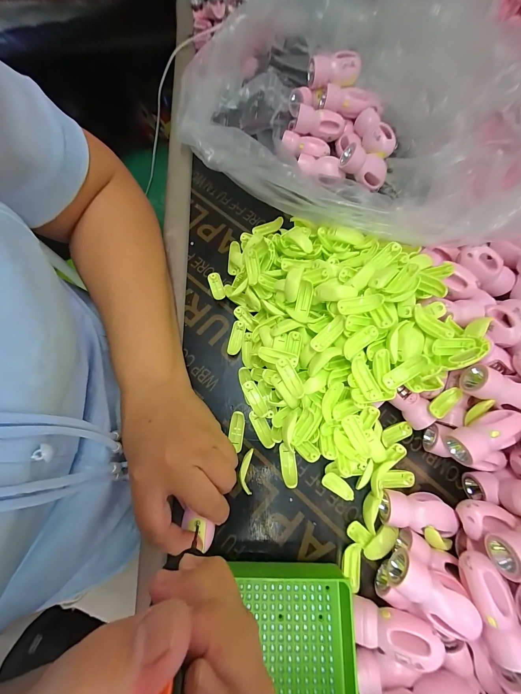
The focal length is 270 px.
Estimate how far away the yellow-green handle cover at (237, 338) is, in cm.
31.7
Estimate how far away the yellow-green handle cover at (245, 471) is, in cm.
27.8
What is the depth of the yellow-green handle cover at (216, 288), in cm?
33.6
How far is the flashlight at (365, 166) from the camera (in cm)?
35.1
